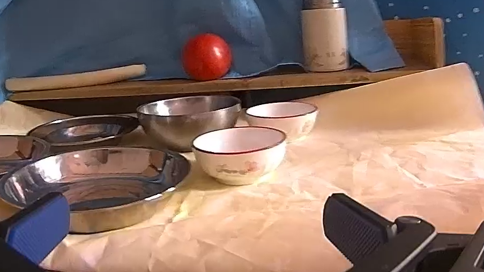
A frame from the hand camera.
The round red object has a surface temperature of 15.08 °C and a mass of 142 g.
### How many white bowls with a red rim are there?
Two

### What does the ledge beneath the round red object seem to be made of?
Wood

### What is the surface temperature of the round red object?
15.08 °C

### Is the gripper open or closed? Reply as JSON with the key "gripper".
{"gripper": "open"}

